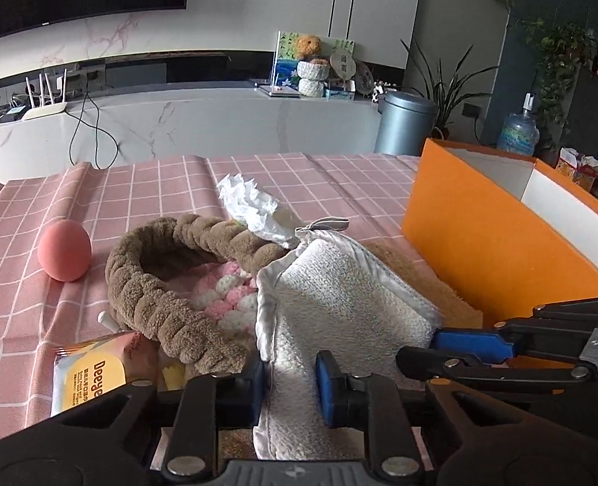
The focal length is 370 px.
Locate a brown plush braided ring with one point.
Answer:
(156, 289)

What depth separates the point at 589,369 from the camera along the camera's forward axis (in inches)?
3.94

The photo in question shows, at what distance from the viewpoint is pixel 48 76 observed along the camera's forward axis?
1.203m

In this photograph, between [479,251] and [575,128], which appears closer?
[479,251]

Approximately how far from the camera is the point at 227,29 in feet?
4.664

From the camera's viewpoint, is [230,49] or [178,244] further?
[230,49]

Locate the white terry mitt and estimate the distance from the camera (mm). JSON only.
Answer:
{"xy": [332, 299], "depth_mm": 169}

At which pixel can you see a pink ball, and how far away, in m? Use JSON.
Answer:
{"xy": [65, 250], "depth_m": 0.261}

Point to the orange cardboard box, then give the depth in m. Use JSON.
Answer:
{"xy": [488, 250], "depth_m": 0.282}

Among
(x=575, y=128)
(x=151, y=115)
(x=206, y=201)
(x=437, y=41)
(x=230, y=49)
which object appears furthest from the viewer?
(x=575, y=128)

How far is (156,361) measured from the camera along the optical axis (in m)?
0.200

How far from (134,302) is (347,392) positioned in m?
0.150

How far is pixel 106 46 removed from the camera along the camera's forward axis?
4.153ft

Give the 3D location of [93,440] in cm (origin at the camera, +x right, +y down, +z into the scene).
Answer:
(-4.2, 3.9, 5.8)

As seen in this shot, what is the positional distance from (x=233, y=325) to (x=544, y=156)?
9.316 feet

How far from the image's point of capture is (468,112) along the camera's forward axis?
2106mm

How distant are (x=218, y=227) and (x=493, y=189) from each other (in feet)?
0.728

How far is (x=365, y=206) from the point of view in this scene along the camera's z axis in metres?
0.458

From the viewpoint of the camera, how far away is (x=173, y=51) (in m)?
1.409

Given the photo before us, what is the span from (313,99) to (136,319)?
59.17 inches

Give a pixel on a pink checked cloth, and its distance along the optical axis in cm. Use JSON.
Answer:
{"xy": [0, 338], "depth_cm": 21.1}

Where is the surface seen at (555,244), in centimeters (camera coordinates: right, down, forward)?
(18.4, -0.3, 21.4)
